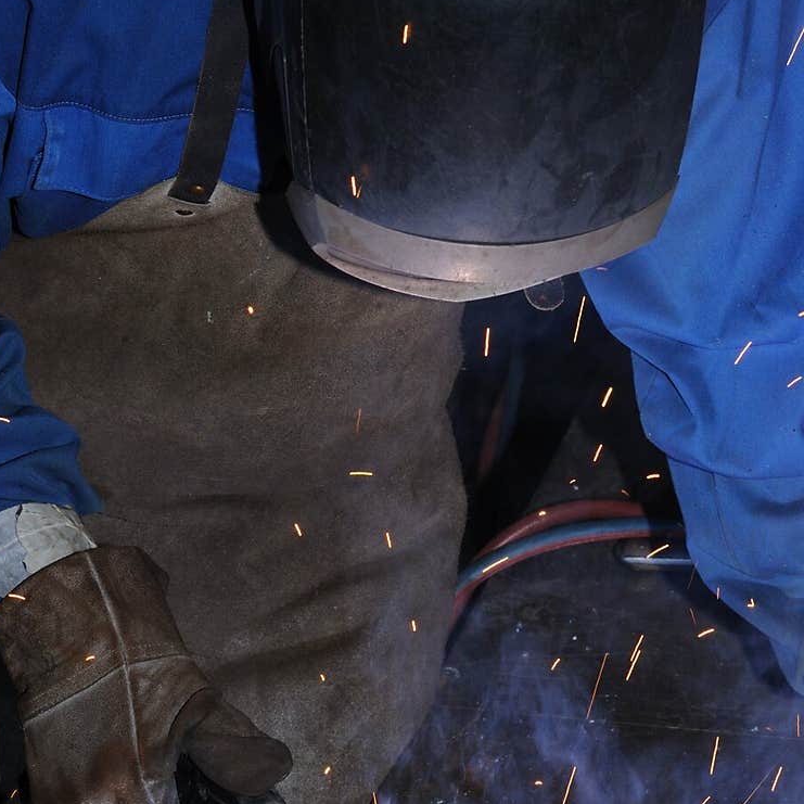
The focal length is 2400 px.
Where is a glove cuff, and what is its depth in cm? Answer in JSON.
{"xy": [86, 625], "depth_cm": 132.6}
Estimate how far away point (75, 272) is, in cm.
141.6
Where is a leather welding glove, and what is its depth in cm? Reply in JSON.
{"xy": [129, 724], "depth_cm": 131.5}
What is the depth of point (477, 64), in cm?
109.1
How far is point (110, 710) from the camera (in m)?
1.321
